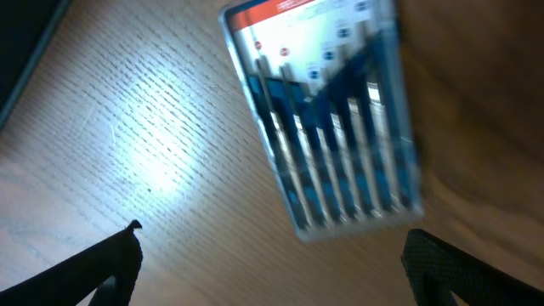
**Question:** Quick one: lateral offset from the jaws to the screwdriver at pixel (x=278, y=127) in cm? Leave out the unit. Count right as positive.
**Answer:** 0.5

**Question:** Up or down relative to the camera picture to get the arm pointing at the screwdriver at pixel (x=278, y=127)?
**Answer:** up

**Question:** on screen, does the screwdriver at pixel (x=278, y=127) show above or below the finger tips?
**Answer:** above

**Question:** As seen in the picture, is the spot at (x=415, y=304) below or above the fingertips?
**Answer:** below

